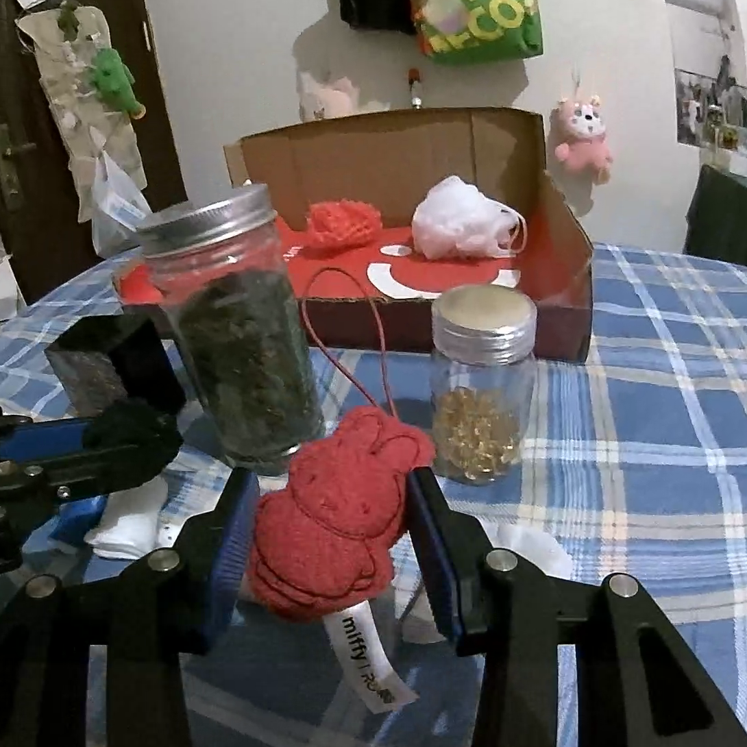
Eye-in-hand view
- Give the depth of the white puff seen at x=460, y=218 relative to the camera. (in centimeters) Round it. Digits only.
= 34
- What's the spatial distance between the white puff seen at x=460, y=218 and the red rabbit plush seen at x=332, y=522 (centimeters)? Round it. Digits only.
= 32
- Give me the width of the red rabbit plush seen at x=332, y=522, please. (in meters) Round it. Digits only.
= 0.04
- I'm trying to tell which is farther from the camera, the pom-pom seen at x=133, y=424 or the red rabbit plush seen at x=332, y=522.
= pom-pom
